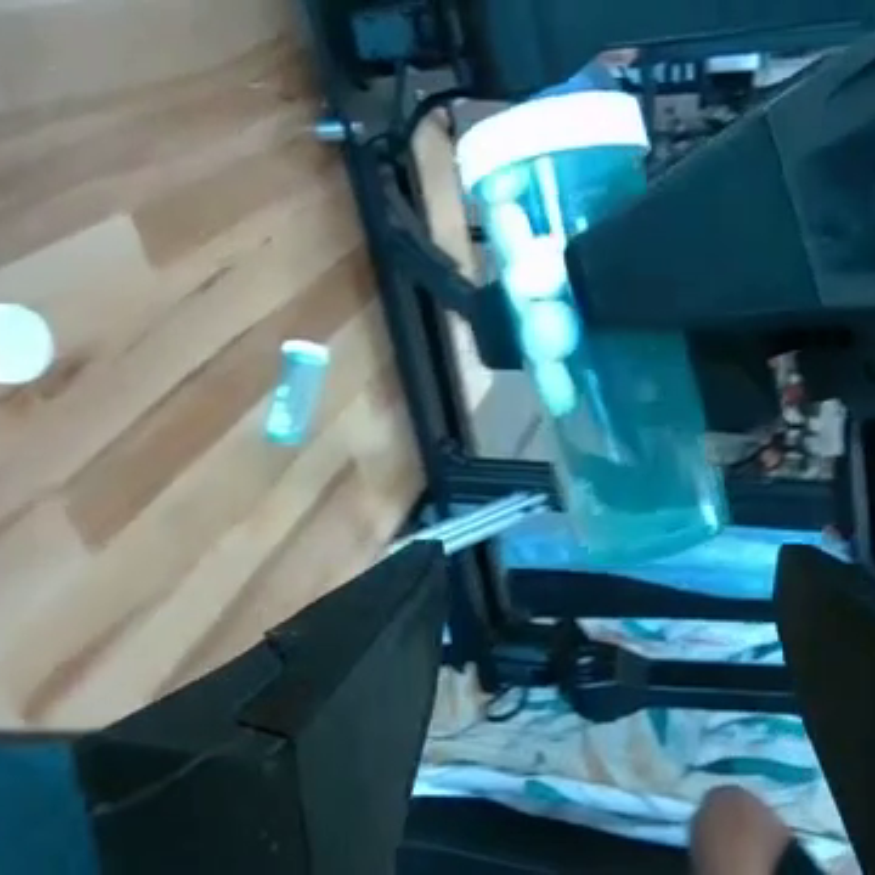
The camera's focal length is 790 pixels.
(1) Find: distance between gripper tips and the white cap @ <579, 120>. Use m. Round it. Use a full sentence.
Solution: The gap from the gripper tips to the white cap @ <579, 120> is around 0.08 m.
